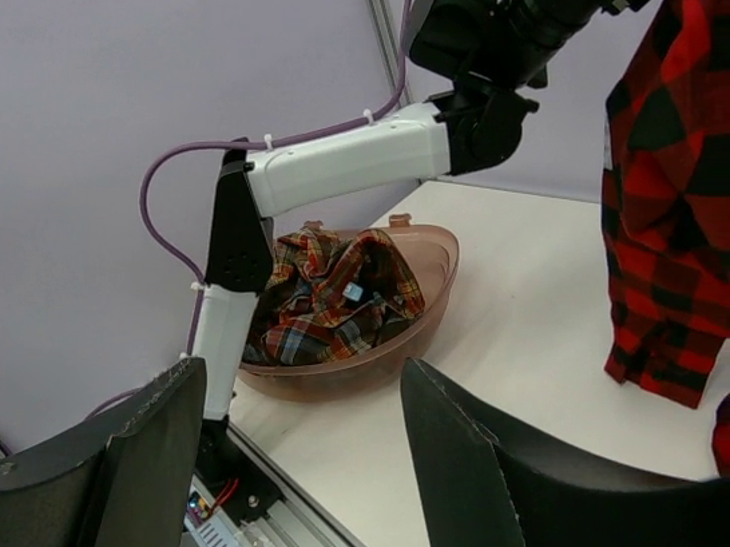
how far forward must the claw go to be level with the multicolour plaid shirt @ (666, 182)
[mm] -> 255
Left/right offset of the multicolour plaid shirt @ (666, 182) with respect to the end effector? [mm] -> right: 294
